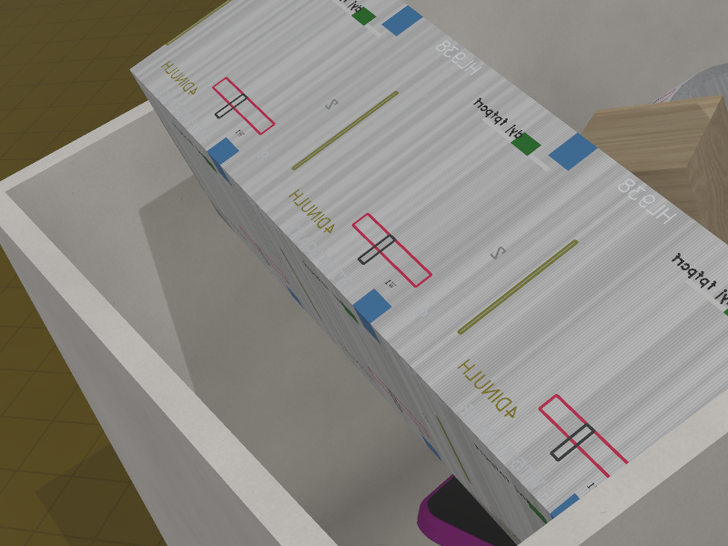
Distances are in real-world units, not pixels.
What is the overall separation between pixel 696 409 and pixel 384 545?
0.986 feet

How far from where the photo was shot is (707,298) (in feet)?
0.931

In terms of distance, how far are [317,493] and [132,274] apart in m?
0.146

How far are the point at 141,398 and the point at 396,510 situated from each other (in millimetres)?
251

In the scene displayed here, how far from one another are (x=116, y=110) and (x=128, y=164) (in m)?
0.538

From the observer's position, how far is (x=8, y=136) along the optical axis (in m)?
0.983

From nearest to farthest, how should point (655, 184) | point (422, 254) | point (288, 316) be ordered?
point (422, 254), point (655, 184), point (288, 316)

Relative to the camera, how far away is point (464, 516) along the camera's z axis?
385 millimetres

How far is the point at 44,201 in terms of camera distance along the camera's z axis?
434 millimetres

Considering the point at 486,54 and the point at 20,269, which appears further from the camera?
the point at 486,54

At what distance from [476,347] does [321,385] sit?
9.60 inches

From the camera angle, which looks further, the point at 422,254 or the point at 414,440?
the point at 414,440

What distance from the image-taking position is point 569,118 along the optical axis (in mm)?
549

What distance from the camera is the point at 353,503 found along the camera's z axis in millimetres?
569

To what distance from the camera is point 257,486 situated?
0.282 meters

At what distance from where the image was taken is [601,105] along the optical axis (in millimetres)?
556

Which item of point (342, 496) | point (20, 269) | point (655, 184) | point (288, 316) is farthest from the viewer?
point (342, 496)

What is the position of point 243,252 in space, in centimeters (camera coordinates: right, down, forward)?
(-4.6, -0.8, 48.6)

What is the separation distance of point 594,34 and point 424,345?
27.9cm

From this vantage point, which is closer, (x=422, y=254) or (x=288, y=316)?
(x=422, y=254)

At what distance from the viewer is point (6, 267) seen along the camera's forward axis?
32.61 inches

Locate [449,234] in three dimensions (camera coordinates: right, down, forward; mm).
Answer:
(21, -9, 316)

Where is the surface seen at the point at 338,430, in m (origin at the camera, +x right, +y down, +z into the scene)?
(-0.011, 0.067, 0.547)
